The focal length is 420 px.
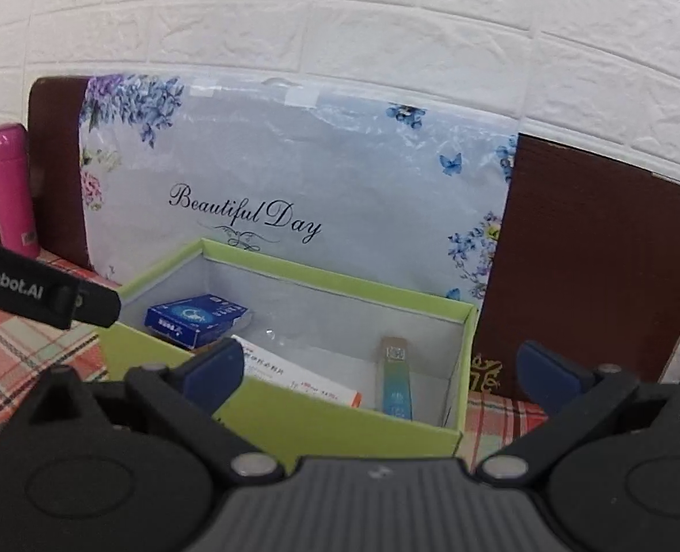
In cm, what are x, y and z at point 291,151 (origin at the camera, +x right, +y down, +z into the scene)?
(-4.4, -10.9, 36.4)

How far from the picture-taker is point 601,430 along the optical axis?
0.07 metres

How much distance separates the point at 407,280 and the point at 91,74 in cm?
46.0

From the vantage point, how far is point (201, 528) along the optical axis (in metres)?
0.05

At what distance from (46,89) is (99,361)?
0.39 meters

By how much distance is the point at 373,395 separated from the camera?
14.81 inches

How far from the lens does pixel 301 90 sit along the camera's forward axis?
13.73 inches

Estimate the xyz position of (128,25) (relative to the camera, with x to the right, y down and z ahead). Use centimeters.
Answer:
(-25.6, -28.3, 39.2)

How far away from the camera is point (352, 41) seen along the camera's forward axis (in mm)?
334

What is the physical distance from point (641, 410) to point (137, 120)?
47.7cm

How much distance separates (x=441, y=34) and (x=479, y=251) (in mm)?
188

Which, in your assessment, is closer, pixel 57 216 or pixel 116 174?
pixel 116 174

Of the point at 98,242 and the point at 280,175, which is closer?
the point at 280,175

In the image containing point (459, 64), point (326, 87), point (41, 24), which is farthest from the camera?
point (41, 24)

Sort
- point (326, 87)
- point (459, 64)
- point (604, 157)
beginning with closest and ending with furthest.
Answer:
point (604, 157) → point (459, 64) → point (326, 87)

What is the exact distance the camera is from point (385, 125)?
332 millimetres

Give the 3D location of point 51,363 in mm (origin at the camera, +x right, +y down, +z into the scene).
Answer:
(-280, 90, 339)

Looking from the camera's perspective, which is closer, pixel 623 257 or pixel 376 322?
pixel 623 257

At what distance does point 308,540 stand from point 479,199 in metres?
0.32

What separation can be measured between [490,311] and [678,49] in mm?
299

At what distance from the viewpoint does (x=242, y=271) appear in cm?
41.9

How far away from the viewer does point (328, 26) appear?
33.4cm

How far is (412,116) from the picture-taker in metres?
0.33
